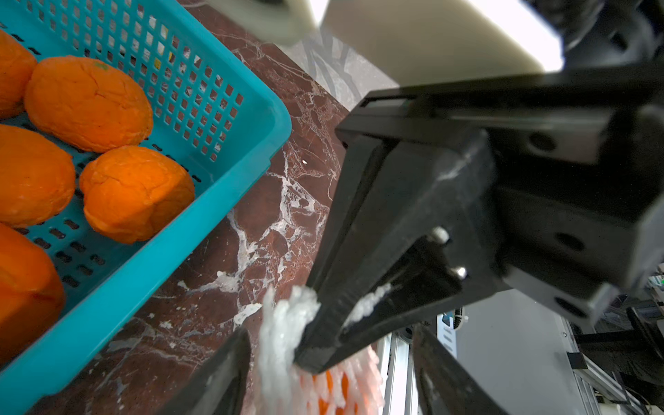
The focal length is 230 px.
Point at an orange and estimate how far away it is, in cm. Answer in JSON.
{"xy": [86, 102], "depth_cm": 16.1}
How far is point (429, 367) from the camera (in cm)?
7.2
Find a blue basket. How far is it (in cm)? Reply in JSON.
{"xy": [222, 120], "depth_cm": 21.4}
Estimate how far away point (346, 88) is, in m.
0.53
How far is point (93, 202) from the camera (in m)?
0.15
